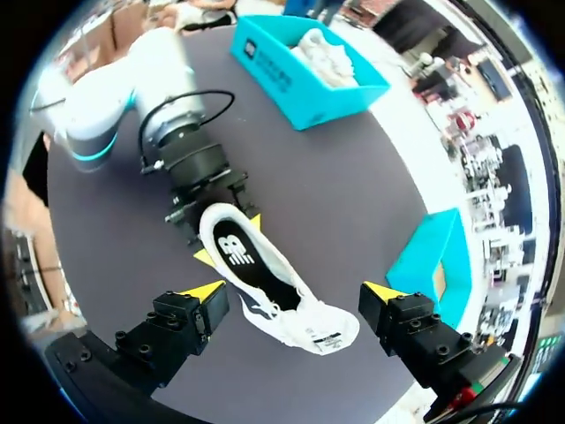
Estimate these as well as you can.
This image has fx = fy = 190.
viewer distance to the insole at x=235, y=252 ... 26.5 cm
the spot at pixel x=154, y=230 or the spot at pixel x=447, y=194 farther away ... the spot at pixel x=447, y=194
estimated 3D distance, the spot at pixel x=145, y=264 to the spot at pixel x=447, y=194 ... 355.5 cm
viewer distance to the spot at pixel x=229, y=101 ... 34.2 cm
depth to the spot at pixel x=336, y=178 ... 40.6 cm
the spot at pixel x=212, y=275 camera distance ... 27.9 cm
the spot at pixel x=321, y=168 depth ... 39.6 cm
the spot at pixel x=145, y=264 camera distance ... 23.4 cm
